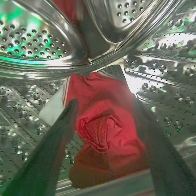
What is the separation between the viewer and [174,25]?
0.875 ft

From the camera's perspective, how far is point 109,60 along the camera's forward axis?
1.126ft

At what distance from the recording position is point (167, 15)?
276 millimetres

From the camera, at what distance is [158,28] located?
0.956 ft

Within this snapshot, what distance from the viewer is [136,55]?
31.3 cm

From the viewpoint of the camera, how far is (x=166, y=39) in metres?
0.274

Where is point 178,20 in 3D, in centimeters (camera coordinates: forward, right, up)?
(25.9, 16.8, 16.2)

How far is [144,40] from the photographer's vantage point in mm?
313

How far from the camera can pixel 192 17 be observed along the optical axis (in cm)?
24.1

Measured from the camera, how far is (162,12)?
0.895 feet
